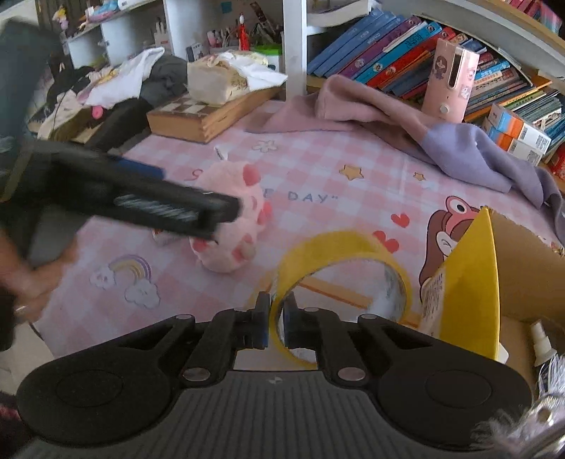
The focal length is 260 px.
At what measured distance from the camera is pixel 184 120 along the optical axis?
0.398 metres

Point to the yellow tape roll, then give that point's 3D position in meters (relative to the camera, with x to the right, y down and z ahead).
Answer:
[344,272], at (0.070, 0.036, 0.257)

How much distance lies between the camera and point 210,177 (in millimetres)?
246

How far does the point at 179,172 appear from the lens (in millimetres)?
370

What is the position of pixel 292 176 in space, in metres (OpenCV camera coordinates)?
(0.025, -0.080, 0.353)

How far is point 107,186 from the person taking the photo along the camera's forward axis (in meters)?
0.103

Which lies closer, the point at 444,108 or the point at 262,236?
the point at 262,236

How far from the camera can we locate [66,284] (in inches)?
9.88

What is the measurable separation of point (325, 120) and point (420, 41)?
0.276m

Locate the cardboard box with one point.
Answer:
(530, 268)

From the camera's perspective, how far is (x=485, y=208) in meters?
0.146

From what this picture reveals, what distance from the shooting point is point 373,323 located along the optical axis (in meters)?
0.082

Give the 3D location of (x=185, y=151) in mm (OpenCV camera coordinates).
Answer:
(-148, -141, 409)

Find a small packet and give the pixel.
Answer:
[164,237]

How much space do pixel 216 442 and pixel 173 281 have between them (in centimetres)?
23.9

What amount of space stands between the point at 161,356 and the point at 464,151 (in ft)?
1.460

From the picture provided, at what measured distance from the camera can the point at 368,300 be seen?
0.236m

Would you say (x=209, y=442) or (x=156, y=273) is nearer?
(x=209, y=442)

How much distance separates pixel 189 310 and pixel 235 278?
0.056 meters

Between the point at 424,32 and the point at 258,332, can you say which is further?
the point at 424,32
